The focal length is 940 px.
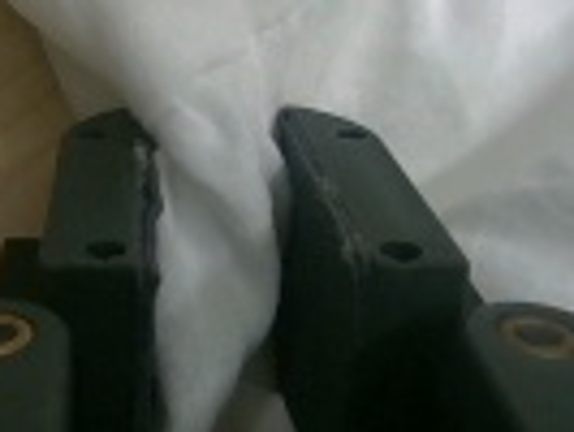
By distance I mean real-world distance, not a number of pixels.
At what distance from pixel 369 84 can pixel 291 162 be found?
26 mm

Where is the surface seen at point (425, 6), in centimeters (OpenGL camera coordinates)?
(1.7, 2.7, -12.5)

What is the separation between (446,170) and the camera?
11.6 cm

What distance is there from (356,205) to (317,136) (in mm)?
14

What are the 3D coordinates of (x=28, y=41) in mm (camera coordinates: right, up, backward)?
(-35, 24, -123)

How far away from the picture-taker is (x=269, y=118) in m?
0.101

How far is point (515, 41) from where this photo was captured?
0.131 m

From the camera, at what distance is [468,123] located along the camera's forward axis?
12.1 cm

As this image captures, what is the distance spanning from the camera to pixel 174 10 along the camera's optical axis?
97mm

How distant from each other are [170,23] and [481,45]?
1.87 inches

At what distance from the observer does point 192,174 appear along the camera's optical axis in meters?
0.093

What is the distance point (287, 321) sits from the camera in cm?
9.3

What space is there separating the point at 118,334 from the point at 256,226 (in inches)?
0.93

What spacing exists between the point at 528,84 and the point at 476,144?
0.050 feet

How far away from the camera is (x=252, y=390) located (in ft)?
0.311

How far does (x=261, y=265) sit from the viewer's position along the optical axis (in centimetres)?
9.3

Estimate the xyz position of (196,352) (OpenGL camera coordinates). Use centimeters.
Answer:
(-0.9, -1.3, -8.9)
